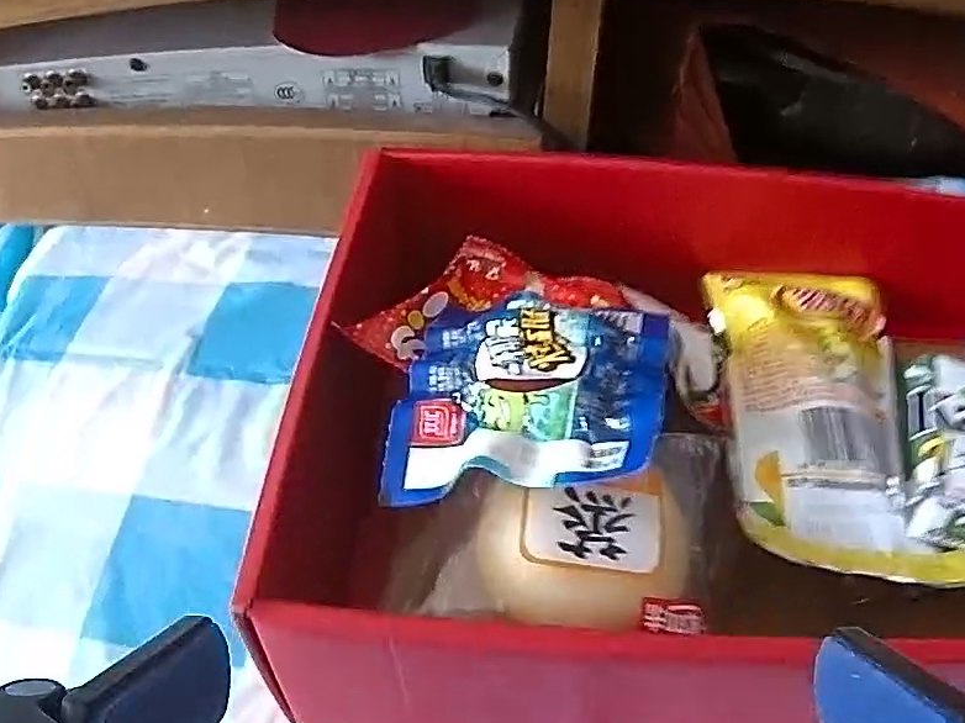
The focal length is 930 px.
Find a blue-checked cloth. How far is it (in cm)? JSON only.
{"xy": [62, 454], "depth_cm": 30.2}
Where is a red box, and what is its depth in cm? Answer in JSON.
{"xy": [531, 689], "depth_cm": 20.6}
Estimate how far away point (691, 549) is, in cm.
23.2
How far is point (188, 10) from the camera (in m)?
0.398
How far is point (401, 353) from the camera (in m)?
0.257
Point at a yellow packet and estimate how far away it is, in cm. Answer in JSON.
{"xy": [815, 429], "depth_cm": 25.9}
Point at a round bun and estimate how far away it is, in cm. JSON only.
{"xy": [586, 553], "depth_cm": 22.4}
